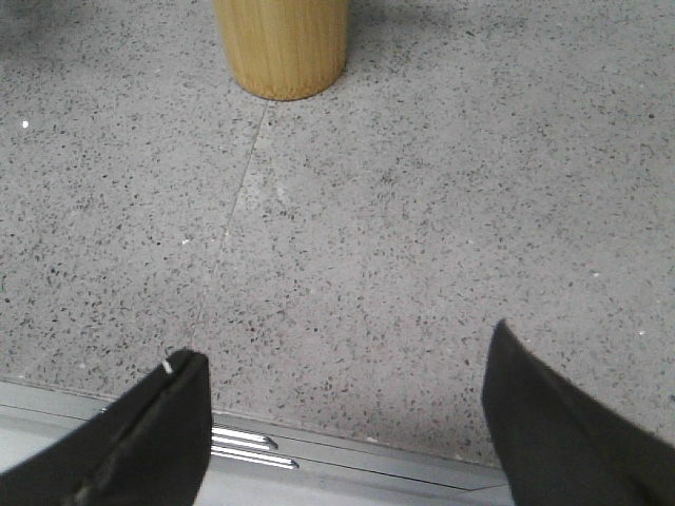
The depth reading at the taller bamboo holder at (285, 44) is 29 centimeters.
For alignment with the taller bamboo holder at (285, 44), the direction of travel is left.
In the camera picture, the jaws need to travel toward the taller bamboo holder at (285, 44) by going up.
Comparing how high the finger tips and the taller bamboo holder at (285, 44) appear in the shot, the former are lower.
